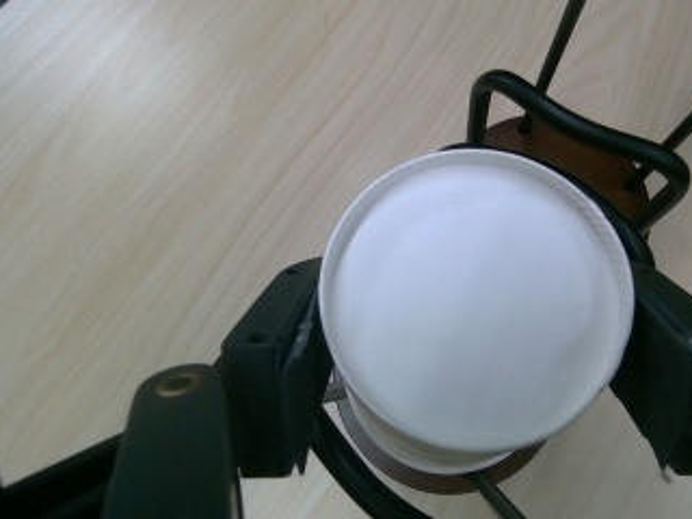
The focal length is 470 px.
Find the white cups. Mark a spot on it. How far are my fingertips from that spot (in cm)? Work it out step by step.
Where the fingertips would meet: pixel (462, 286), depth ~ 11.2 cm
White cups: pixel (476, 314), depth ~ 7.9 cm
Forward = object depth - fingertip depth = 7.9 - 11.2 = -3.3 cm
Right of the fingertips ~ -0.1 cm
Down from the fingertips ~ 0.3 cm
Straight-line distance = sqrt(forward**2 + right**2 + down**2) = sqrt((-3.3)**2 + (-0.1)**2 + 0.3**2) = 3.3 cm
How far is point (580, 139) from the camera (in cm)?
12.4
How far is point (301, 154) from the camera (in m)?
0.265
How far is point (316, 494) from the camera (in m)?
0.211
